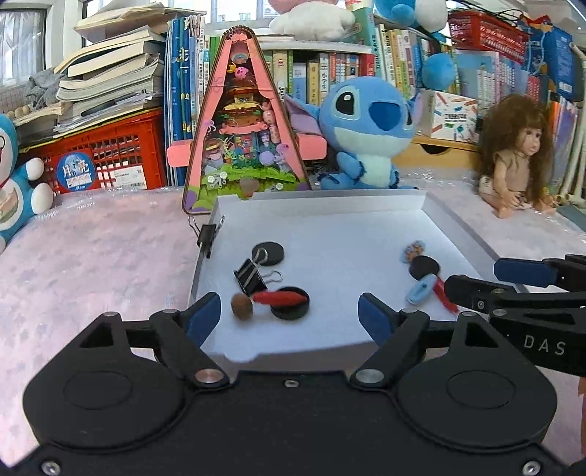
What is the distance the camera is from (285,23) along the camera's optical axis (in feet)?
1.33

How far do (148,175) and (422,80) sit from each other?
0.55 meters

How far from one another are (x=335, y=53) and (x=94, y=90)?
0.41m

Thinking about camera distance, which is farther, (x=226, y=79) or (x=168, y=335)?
(x=226, y=79)

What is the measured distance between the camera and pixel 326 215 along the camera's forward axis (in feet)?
1.18

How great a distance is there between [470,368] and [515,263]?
6.38 inches

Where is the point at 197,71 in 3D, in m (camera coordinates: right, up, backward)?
(-0.148, 0.253, -0.361)

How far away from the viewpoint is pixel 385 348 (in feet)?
0.23

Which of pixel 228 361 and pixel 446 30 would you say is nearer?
pixel 228 361

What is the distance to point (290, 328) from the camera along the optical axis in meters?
0.21

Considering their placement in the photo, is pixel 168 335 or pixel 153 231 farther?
pixel 153 231

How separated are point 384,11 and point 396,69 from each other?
0.433 ft

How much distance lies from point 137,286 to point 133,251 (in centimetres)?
6.6

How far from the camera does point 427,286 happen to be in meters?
0.23

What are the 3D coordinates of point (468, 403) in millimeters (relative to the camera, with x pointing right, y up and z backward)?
(39, -38, -42)

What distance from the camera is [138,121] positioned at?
1.170 ft

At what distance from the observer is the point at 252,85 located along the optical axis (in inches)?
11.85

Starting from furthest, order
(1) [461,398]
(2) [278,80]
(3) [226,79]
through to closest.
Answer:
(2) [278,80] → (3) [226,79] → (1) [461,398]

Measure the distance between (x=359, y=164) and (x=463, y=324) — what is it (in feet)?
1.01

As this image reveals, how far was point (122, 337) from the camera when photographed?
0.07 meters

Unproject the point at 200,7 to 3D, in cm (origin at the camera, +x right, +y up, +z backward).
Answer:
(-24.3, 59.9, -51.8)

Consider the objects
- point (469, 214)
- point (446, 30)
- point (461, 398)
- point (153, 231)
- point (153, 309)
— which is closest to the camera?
point (461, 398)

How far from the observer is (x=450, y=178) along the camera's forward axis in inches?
18.27
